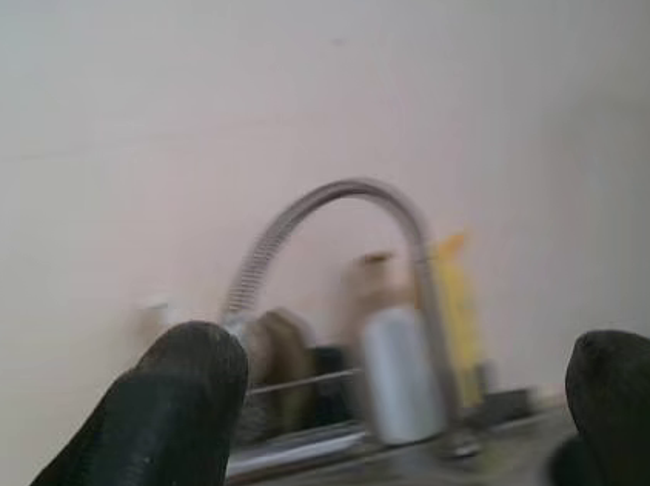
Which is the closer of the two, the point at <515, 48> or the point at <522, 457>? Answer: The point at <522, 457> is closest.
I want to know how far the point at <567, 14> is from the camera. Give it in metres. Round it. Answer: Maybe 0.79 m.
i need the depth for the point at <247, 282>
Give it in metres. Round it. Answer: About 0.42 m.
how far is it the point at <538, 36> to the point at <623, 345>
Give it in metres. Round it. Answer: Around 0.79 m, point to point.
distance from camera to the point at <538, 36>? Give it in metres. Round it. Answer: Close to 0.79 m.
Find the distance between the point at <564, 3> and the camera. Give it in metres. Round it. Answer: Maybe 0.80 m.
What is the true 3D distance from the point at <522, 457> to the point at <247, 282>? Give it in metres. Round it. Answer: My estimate is 0.27 m.
